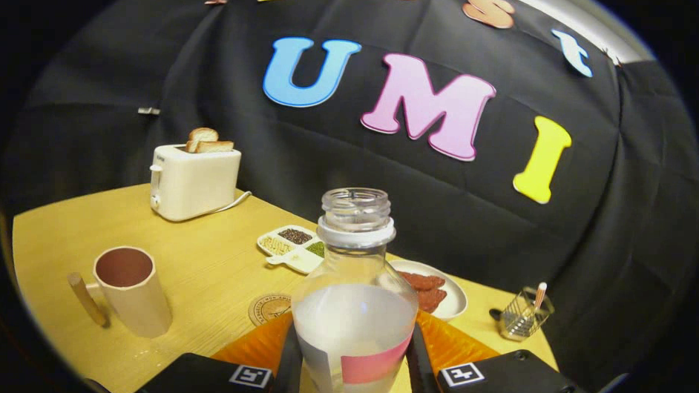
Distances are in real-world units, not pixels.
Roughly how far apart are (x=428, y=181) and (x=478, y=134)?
0.221m

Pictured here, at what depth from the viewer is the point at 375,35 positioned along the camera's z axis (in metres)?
0.611

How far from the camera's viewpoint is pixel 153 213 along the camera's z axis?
1.479ft

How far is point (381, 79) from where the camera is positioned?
0.634 m

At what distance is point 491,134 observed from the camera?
0.597 metres

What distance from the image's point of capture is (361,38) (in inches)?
24.47

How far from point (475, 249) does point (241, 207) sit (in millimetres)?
703

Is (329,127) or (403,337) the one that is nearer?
(403,337)

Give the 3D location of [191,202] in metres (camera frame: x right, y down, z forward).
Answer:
(-0.343, 0.010, 0.450)

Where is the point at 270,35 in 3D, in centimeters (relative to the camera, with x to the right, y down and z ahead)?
(-29.8, -68.9, 67.3)

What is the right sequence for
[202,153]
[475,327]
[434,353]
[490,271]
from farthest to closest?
1. [490,271]
2. [202,153]
3. [475,327]
4. [434,353]

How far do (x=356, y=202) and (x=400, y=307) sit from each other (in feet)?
0.182

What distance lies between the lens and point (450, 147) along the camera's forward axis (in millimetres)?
629

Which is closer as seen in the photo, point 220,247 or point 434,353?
point 434,353

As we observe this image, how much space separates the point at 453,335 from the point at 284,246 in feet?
1.355

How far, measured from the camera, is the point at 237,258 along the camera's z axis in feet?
1.281

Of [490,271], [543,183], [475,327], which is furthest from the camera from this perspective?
[490,271]

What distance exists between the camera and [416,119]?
0.636 metres

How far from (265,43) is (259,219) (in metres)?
0.728

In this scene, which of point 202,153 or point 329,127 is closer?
point 202,153

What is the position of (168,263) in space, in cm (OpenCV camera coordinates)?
(-30.5, 12.1, 30.8)

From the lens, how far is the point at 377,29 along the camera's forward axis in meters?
0.605

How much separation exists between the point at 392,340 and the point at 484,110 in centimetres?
72.5
